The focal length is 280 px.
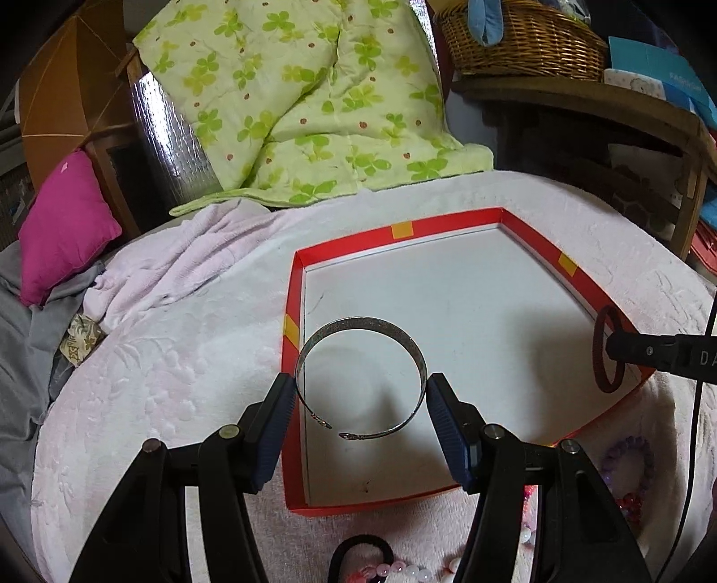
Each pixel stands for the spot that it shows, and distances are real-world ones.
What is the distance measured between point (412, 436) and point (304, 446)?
6.9 cm

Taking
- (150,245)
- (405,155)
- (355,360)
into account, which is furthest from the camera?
(405,155)

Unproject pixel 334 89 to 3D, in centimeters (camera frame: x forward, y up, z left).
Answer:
(60.3, 62.5, 6.6)

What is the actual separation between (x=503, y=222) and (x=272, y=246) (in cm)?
35.1

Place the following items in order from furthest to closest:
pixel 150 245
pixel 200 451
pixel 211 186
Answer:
pixel 211 186, pixel 150 245, pixel 200 451

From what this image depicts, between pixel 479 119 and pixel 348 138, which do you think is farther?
pixel 479 119

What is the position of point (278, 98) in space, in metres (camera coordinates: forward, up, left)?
(0.562, 0.566, 0.214)

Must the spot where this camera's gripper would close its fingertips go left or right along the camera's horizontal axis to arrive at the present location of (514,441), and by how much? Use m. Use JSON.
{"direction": "right", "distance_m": 0.049}

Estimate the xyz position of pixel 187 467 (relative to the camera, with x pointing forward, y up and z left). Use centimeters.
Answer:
(6.2, -4.9, 5.2)

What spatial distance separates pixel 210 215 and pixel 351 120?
444 mm

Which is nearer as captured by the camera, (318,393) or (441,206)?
(318,393)

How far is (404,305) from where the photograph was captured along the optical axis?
24.0 centimetres

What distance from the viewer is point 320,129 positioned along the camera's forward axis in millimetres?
613

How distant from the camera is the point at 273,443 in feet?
0.27

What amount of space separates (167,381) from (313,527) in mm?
211

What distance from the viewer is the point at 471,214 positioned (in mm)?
304

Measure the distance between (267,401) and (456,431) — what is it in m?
0.07

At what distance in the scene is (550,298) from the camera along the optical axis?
0.21 meters

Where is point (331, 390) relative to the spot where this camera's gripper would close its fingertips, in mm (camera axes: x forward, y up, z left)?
(60, -25, 19)

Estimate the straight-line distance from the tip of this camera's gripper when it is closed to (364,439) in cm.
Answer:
5.0

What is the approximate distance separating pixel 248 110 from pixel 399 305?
0.71m

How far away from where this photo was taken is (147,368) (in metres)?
0.26

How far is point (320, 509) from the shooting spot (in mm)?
106

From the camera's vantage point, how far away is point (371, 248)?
0.31 metres

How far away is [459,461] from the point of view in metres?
0.07

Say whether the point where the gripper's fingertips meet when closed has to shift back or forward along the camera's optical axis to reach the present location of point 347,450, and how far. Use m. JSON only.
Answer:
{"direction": "forward", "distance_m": 0.024}
